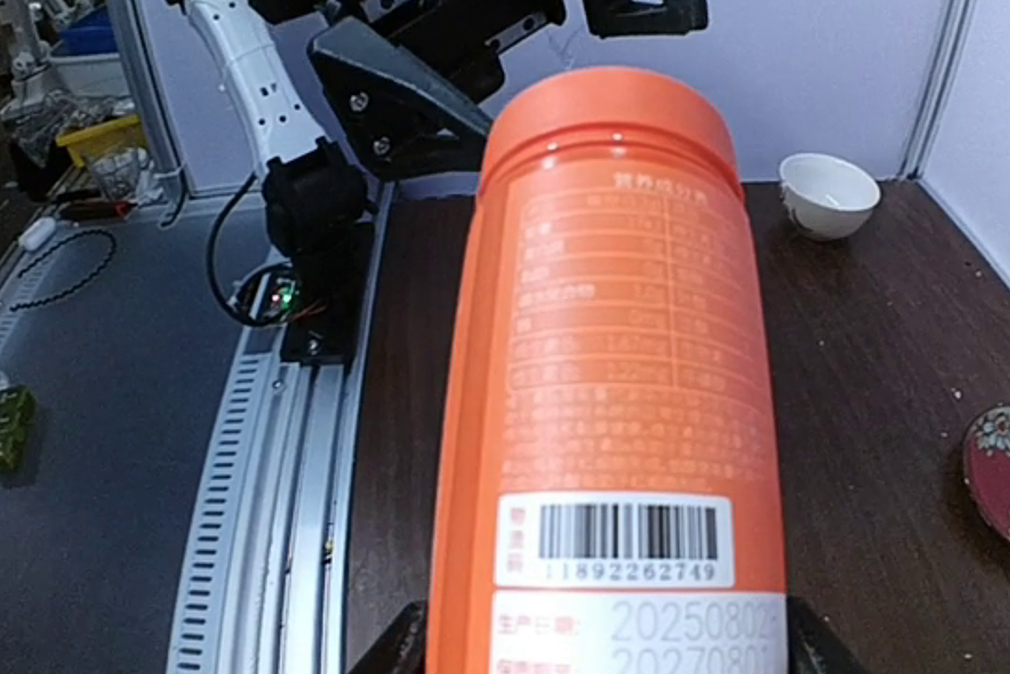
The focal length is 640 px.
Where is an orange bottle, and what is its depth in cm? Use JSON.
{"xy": [609, 607], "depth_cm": 6.2}
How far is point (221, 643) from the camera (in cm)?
32.6
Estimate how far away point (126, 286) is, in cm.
57.5
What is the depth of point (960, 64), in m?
0.722
